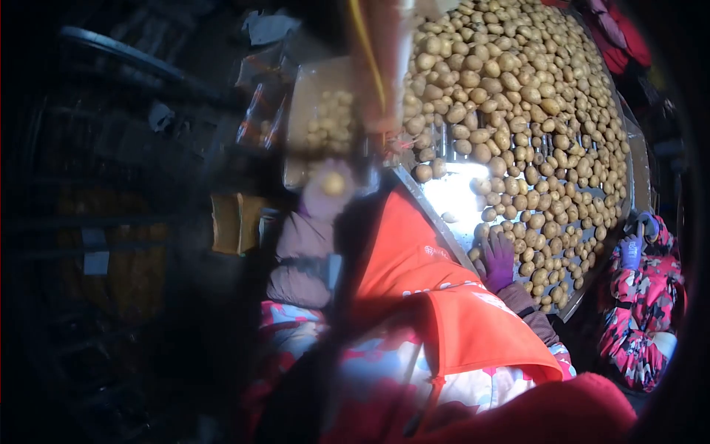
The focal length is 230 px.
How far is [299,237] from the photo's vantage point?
1.348 ft

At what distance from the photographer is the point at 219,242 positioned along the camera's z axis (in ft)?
2.85

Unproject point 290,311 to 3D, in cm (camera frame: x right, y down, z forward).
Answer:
(-9.8, 14.4, 35.3)

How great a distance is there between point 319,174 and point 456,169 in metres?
0.35

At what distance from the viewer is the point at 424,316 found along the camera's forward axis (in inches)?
8.41

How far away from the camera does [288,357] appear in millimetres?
222

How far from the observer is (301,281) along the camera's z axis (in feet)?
1.24

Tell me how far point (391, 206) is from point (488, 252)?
0.908 ft

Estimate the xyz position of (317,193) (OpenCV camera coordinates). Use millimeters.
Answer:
(-65, -64, 456)

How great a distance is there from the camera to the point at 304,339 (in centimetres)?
26.6

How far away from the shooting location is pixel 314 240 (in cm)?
42.1

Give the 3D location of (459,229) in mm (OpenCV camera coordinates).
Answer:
(291, 12, 552)

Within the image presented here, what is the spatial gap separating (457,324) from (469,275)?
0.27 metres

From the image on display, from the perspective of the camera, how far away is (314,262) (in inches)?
16.36

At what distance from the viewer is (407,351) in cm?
18.9
